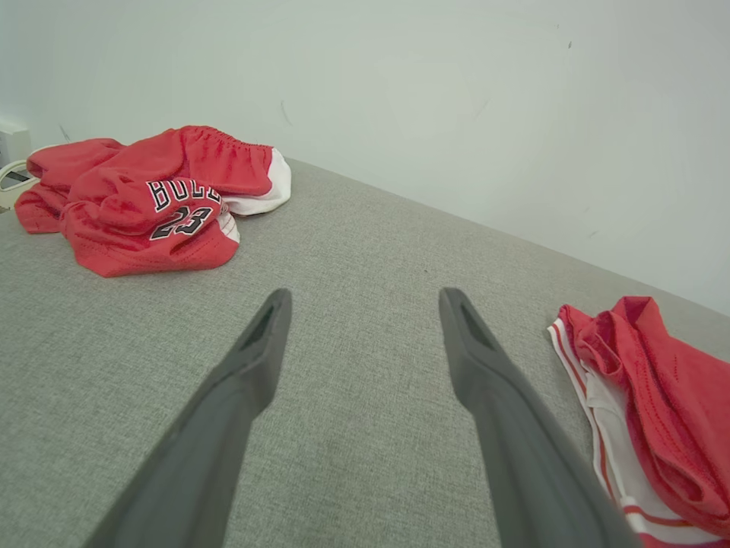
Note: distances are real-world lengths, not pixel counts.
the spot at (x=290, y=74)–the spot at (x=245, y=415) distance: 61.8 cm
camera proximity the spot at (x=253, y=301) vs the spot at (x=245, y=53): the spot at (x=253, y=301)
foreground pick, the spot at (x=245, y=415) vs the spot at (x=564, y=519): the spot at (x=564, y=519)
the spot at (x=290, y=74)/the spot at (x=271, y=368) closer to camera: the spot at (x=271, y=368)
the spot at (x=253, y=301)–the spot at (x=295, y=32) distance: 50.1 cm
